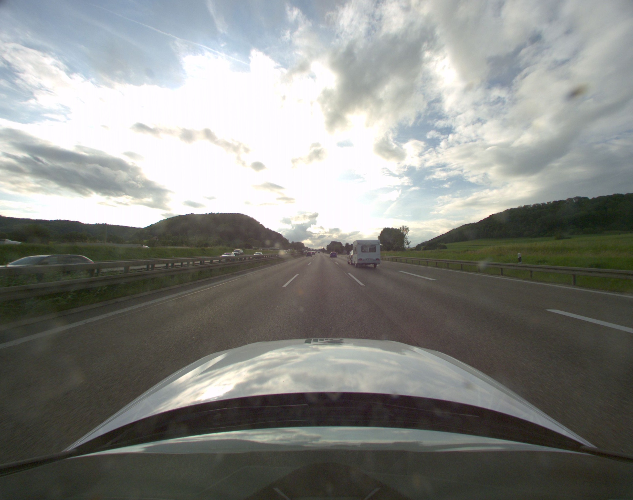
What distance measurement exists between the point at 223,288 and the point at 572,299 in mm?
12038

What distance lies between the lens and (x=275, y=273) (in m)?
17.2

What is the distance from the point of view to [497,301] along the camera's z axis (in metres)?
6.85

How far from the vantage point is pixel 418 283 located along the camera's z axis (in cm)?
1096

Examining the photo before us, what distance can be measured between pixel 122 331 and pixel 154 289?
538 centimetres

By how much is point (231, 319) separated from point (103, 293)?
18.5 feet

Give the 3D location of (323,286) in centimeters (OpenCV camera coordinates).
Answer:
(10, 165, 1057)

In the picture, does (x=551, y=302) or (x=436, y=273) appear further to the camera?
(x=436, y=273)

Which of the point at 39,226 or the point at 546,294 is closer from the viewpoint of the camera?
the point at 546,294

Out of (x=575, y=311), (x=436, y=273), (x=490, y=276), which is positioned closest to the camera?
(x=575, y=311)

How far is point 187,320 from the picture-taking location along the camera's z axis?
536 centimetres

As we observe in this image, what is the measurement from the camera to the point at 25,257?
22126 mm

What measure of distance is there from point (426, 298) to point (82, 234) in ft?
338

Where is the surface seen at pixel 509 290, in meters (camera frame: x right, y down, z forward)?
(6.82, 1.49, 8.58)

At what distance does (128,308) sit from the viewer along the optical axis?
6.69 m

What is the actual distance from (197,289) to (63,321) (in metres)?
4.61

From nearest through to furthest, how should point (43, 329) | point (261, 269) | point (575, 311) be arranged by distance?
point (43, 329), point (575, 311), point (261, 269)

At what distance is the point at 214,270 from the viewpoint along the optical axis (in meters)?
15.5

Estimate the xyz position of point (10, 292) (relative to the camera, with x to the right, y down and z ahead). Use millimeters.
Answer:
(-6969, 965, 5321)

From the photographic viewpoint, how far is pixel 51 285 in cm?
607

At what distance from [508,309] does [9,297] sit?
459 inches

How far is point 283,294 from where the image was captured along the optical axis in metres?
8.65

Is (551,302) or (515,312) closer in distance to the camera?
(515,312)
